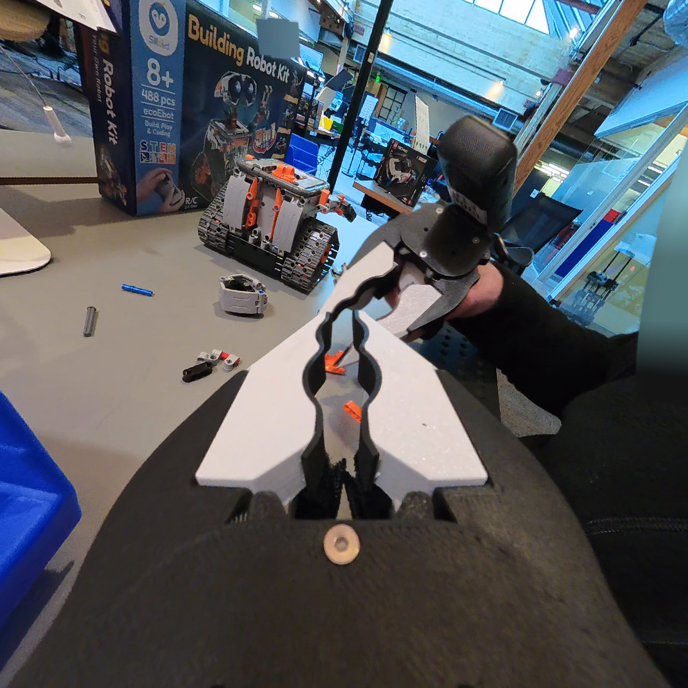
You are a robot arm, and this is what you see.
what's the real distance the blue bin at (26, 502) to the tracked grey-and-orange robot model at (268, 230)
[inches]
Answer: My estimate is 12.5 in.
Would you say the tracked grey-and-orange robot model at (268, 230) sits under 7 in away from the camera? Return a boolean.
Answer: false
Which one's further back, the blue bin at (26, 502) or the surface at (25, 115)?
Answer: The surface at (25, 115) lies farther out.
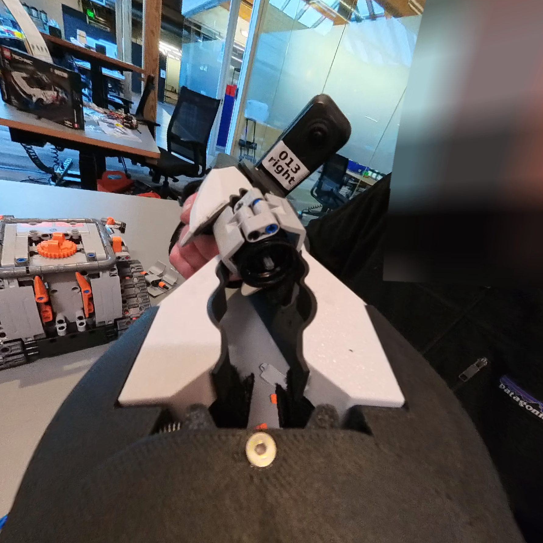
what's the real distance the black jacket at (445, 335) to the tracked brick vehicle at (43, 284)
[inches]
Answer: My estimate is 16.0 in.
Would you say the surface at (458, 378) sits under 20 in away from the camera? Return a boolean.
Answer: true
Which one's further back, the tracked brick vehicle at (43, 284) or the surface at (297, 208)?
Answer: The surface at (297, 208) lies farther out.
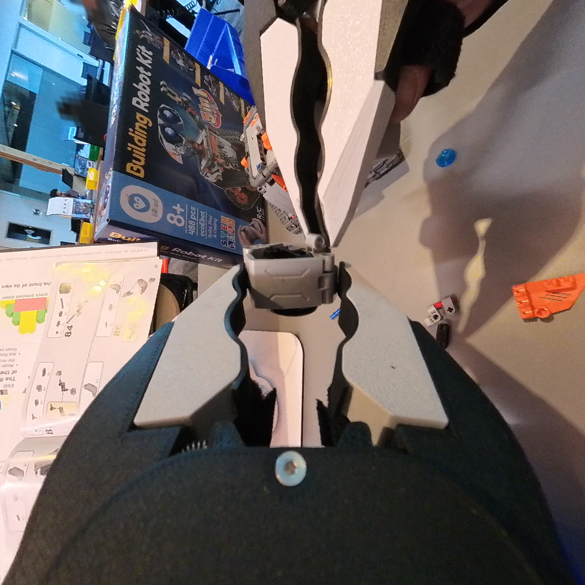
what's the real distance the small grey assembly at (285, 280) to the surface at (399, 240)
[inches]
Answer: My estimate is 7.6 in.
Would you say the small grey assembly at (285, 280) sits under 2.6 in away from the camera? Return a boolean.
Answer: false
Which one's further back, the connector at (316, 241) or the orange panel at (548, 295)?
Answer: The orange panel lies farther out.
